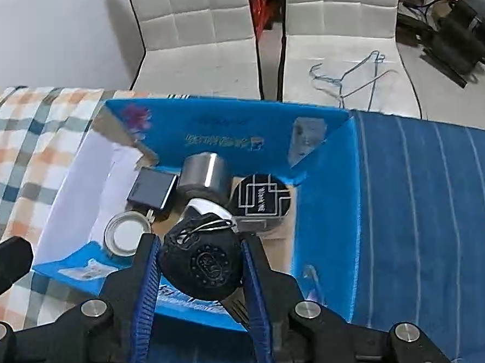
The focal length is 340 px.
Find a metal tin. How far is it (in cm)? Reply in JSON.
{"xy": [206, 179], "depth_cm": 41.6}
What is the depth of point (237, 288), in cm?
11.3
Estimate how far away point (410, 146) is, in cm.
43.9
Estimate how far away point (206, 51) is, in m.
1.12
